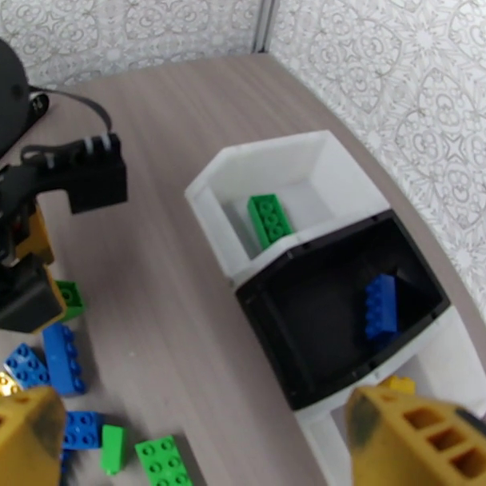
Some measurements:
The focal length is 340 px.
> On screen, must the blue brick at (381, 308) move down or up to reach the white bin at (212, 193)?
up
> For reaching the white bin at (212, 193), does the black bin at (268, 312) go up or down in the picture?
up
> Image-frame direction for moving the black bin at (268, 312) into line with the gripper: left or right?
left
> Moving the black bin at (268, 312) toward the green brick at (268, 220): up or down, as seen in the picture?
up
